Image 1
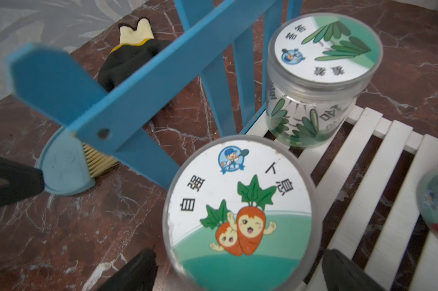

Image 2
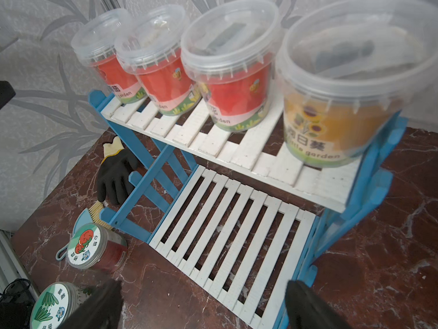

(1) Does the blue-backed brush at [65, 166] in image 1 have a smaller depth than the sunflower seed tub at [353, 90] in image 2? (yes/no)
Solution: no
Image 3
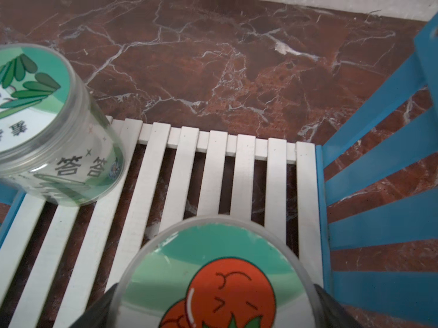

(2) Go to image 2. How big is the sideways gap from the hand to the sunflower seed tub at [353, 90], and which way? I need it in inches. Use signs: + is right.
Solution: 2.4
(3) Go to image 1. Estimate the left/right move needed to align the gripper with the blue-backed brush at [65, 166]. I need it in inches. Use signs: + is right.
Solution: -9.4
